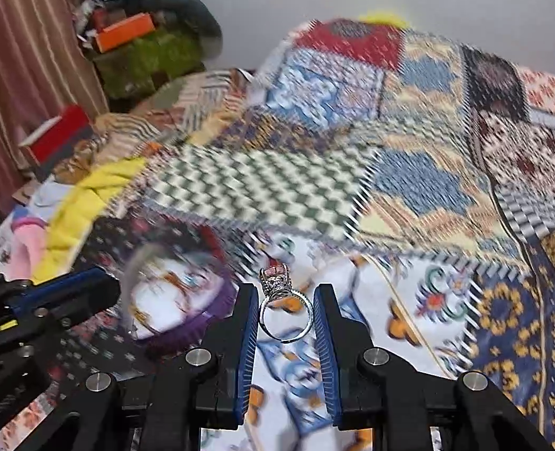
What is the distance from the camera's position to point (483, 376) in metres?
0.06

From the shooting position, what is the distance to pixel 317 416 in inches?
7.83

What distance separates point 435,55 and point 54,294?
75.8cm

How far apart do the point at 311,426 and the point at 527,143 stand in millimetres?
577

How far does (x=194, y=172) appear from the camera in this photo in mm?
382

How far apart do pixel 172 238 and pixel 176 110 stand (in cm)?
80.0

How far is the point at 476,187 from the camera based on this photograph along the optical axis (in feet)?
1.20

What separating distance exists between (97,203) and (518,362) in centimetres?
57.3

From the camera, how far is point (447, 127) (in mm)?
482

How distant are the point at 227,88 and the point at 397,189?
84.4 cm

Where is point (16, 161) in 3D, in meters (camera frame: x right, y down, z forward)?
(-1.356, -0.316, 1.274)

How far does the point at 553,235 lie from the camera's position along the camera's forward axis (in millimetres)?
248

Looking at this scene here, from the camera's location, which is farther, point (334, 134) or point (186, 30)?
point (186, 30)

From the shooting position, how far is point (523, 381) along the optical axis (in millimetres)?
152

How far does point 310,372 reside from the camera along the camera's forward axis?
0.23m

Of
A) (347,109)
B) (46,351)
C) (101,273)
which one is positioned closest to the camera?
(46,351)

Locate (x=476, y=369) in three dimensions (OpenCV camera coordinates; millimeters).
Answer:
(144, 106, 189)

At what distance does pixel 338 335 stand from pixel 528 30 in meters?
1.53

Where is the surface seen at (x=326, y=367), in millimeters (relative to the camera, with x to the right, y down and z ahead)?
(13, 38, 82)

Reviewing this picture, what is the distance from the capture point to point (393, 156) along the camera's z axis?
0.38 metres

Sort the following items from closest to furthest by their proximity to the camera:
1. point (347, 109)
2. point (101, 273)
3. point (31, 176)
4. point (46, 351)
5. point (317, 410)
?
point (46, 351)
point (101, 273)
point (317, 410)
point (347, 109)
point (31, 176)

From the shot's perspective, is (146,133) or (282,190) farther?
(146,133)

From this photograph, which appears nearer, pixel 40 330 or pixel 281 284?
pixel 40 330
